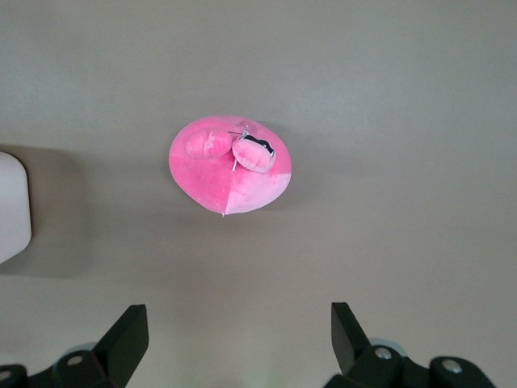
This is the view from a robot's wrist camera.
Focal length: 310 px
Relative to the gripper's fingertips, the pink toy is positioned 1.1 inches left, 2.9 inches up and 9.9 inches forward.
